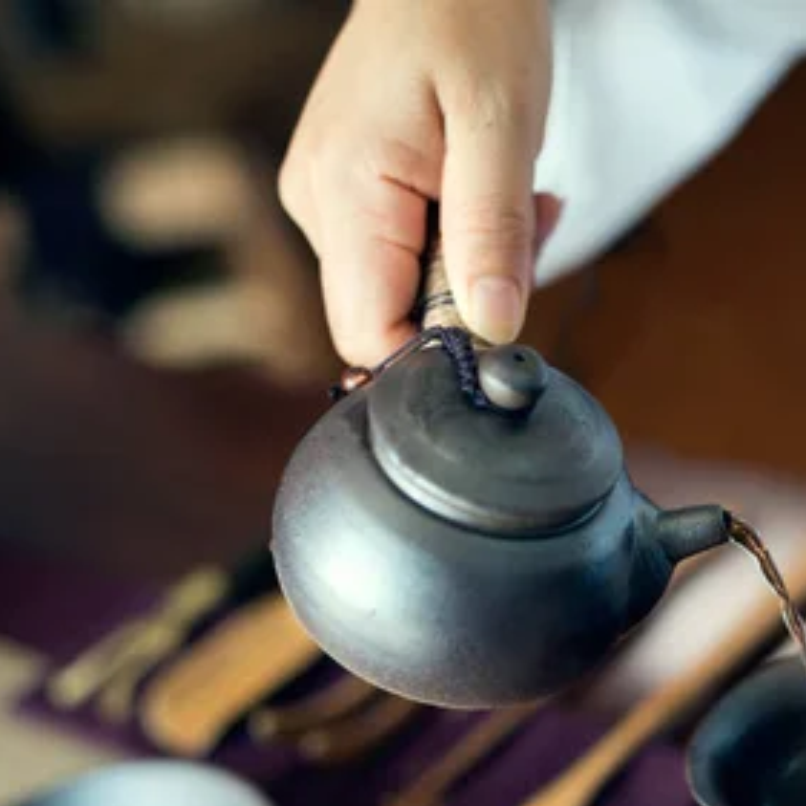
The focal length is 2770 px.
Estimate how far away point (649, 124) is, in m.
0.97
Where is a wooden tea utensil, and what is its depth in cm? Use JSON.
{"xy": [664, 709], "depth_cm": 89.6}
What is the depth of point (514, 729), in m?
0.91
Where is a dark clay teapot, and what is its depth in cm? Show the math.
Position in the image: (468, 523)
Opposite edges: (291, 460), (664, 592)
Size in the image = √((664 - 291)² + (592 - 460)²) = 396 px
Actual size ≈ 9.3 cm
Distance from the camera = focal length × actual size / size in the image = 2770 × 9.3 / 396 = 65.1 cm
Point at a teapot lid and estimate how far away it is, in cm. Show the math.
Position in the image: (494, 440)
Opposite edges: (368, 405), (620, 474)
Size in the image = √((620 - 368)² + (474 - 405)²) = 261 px
Actual size ≈ 6.1 cm
Distance from the camera = focal length × actual size / size in the image = 2770 × 6.1 / 261 = 64.7 cm
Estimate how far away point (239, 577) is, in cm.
100.4
